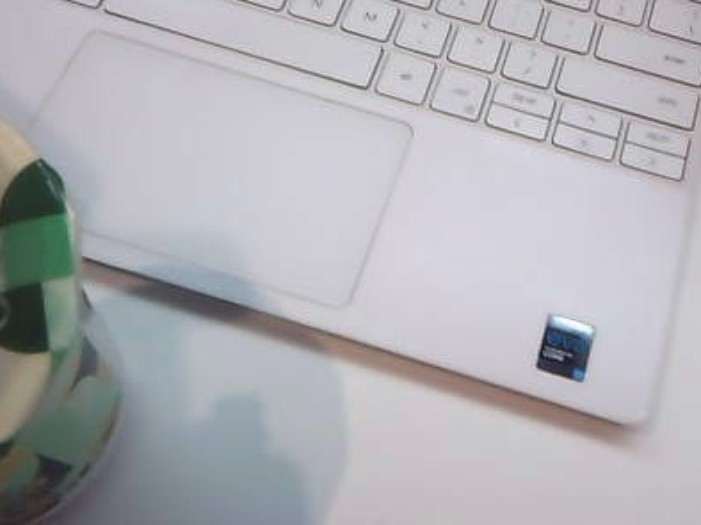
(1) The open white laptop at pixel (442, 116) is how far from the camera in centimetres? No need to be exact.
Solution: approximately 26cm
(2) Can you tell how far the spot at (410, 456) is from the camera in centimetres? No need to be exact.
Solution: approximately 23cm
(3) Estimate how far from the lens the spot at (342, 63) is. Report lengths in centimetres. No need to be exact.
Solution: approximately 27cm
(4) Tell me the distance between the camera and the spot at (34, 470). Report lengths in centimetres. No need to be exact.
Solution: approximately 17cm
